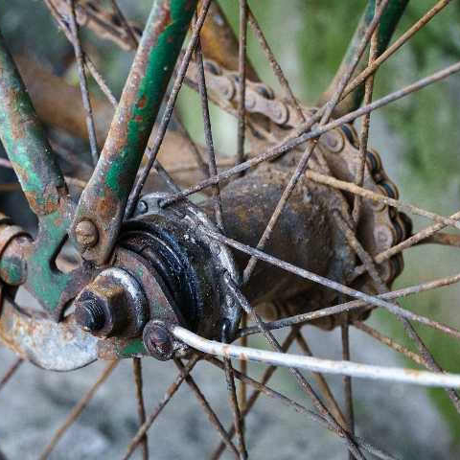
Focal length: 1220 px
- How much jaw opening does the axle nut seen at (112, 306) require (millimeters)? Number only.
= 24
- If I'm looking through this camera, how far away is the axle nut seen at (112, 306) (millimeters)? Number only.
= 434
